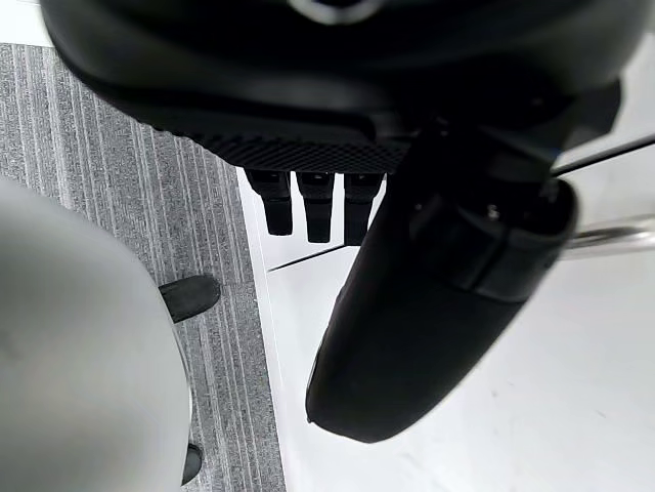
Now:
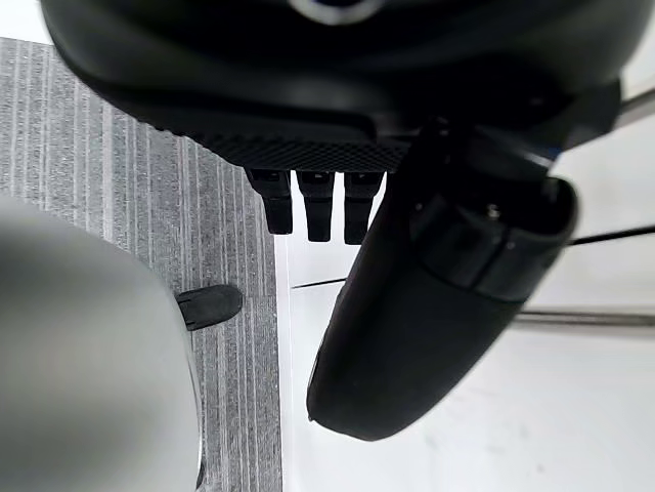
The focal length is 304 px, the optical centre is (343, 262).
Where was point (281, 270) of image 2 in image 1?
[256, 254]
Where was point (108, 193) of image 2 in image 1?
[65, 192]
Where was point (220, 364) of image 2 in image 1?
[205, 353]
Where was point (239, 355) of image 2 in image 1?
[224, 342]
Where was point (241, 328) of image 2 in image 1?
[222, 316]
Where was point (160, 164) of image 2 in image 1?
[116, 157]
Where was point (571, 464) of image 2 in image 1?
[511, 384]
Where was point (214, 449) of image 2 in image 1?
[210, 434]
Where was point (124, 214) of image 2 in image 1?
[85, 213]
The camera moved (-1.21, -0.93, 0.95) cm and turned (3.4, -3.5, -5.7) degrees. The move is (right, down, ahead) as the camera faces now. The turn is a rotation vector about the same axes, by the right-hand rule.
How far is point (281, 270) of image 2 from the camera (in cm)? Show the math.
Match in image 1: (256, 254)
Lens distortion: small
With the camera's turn undone = (256, 254) rotated by (-3.4, 3.5, 5.7) degrees = (276, 264)
Parallax in y = 264 - 270 = -6 px, too small to triangulate
Estimated depth ≈ 57.8 cm
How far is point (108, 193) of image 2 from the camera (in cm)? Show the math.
Match in image 1: (65, 192)
Lens distortion: small
With the camera's turn undone = (65, 192) rotated by (-3.4, 3.5, 5.7) degrees = (108, 189)
Parallax in y = 189 - 193 = -4 px, too small to triangulate
Estimated depth ≈ 50.2 cm
